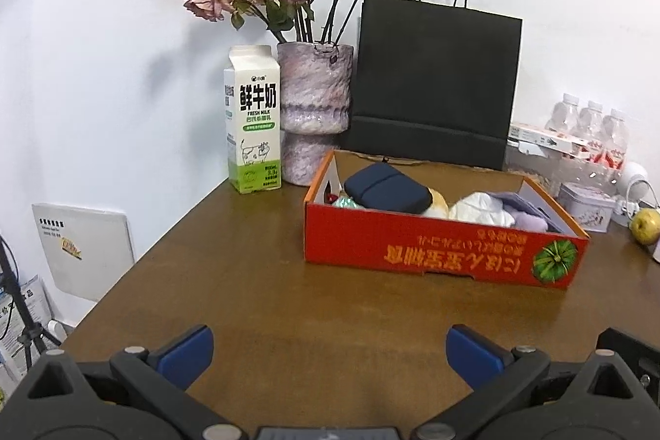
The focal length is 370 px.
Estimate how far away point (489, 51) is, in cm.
47.2
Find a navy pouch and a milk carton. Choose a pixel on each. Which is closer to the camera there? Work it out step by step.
Navy pouch: pixel (379, 186), depth ≈ 44.0 cm
Milk carton: pixel (251, 78), depth ≈ 50.4 cm
Compare the depths: 44.0 < 50.4
Closer: navy pouch
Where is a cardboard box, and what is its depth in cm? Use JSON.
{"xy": [371, 239], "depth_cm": 38.2}
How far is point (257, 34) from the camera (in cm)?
62.0
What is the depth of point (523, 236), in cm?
35.5
